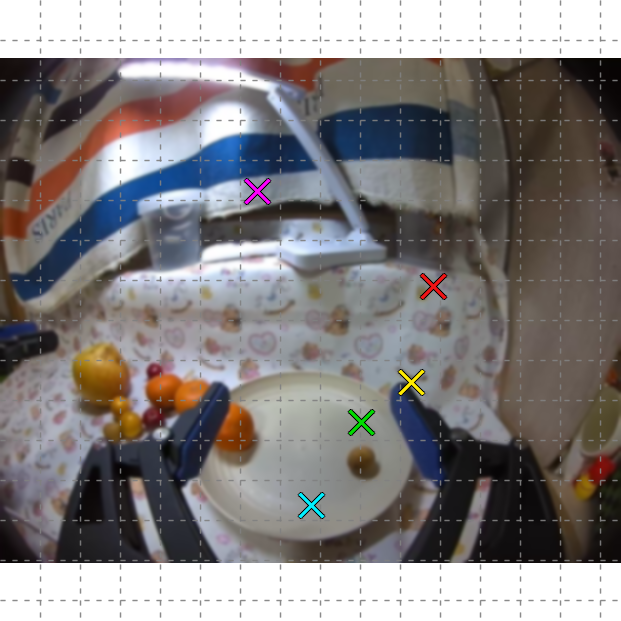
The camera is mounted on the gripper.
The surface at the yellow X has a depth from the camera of 26.8 cm.
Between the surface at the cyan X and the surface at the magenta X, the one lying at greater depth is the surface at the magenta X.
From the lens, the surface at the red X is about 26.5 cm away.
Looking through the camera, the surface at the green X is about 22.8 cm away.
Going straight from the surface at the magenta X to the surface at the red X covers 26.2 cm.
